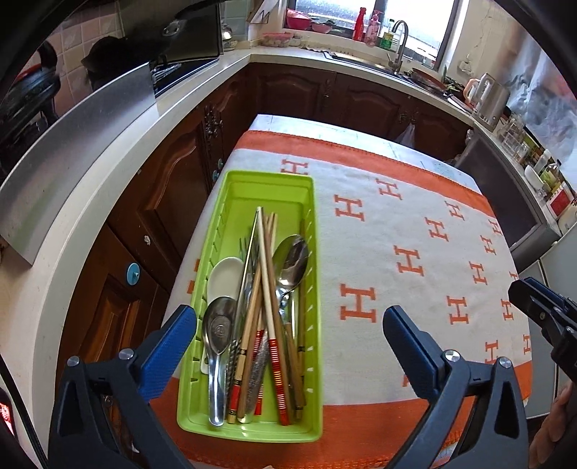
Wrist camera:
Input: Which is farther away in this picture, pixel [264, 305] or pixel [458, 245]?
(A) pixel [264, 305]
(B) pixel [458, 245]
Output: B
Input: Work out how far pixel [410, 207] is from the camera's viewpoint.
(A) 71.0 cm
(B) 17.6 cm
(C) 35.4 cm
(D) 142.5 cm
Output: C
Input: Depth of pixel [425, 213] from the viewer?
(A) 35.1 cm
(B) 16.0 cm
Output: A
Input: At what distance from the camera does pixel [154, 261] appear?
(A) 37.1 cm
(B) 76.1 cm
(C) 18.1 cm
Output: A
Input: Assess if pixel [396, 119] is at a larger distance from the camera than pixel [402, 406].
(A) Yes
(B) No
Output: A
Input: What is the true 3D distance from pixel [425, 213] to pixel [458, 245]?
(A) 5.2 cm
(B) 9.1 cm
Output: B
